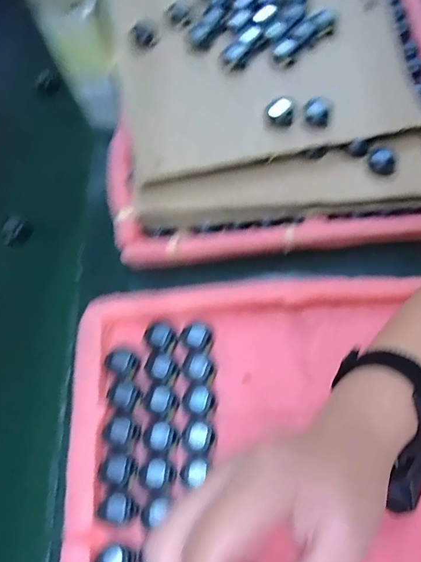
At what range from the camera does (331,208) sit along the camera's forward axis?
0.443 meters

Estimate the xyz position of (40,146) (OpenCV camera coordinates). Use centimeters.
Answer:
(-21.4, -16.2, 67.9)

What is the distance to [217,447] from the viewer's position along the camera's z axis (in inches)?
13.26

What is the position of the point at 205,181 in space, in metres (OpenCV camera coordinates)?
(0.002, -0.087, 0.456)

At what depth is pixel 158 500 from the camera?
0.317 meters

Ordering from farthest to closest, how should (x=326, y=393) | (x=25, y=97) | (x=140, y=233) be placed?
(x=25, y=97) > (x=140, y=233) > (x=326, y=393)

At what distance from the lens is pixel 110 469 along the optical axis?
1.116ft

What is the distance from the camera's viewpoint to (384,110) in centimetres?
61.4

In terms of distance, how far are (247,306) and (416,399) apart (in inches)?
7.81

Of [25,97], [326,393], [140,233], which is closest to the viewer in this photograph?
[326,393]

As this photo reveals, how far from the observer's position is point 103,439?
355mm

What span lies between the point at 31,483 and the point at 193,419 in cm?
23.7

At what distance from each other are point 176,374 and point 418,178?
30.4 cm

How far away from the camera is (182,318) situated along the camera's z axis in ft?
1.333

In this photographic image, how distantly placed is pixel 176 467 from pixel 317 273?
0.242 meters

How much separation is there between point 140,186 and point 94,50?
0.157 metres

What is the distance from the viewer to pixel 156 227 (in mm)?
466

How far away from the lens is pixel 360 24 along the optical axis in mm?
560

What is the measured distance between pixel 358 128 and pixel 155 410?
495 mm

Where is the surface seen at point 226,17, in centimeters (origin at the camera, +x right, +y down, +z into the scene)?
(3.0, -29.1, 58.4)

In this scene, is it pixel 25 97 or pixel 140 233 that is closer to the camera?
pixel 140 233
